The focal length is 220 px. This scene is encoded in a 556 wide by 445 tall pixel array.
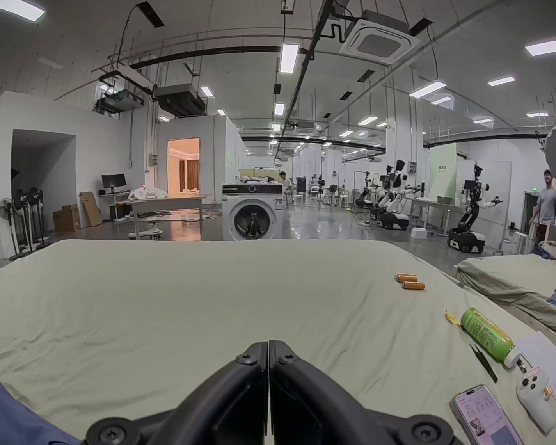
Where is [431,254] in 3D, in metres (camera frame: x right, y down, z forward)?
(2.319, 0.422, 2.806)

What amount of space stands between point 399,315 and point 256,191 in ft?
5.925

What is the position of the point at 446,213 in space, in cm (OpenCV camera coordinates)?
(404.2, -32.3, 435.9)

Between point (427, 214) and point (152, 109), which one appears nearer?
point (427, 214)

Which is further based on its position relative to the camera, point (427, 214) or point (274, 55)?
point (274, 55)

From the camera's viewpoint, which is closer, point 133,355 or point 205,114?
point 133,355

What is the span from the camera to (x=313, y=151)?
25.881 ft

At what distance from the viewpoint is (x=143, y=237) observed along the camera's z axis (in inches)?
122.24

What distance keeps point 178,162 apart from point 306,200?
15.161ft

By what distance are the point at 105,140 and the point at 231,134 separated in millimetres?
4181

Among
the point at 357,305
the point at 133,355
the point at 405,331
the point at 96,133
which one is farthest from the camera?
the point at 96,133

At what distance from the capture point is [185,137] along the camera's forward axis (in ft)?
21.445

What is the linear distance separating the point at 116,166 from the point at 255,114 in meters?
5.570

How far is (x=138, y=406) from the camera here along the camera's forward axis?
0.190 m

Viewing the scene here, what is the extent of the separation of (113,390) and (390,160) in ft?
25.434

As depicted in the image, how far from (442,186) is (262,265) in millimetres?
5392

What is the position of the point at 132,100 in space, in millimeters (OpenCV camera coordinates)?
(-4036, -3567, 4815)

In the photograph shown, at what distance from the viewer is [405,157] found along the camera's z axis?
6.219 meters

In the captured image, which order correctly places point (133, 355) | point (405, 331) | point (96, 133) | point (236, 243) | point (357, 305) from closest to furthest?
point (133, 355)
point (405, 331)
point (357, 305)
point (236, 243)
point (96, 133)

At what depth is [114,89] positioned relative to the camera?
14.074 feet

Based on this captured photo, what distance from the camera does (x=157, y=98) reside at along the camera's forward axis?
4981 millimetres

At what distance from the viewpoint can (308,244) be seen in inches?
40.63

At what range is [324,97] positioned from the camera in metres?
8.150
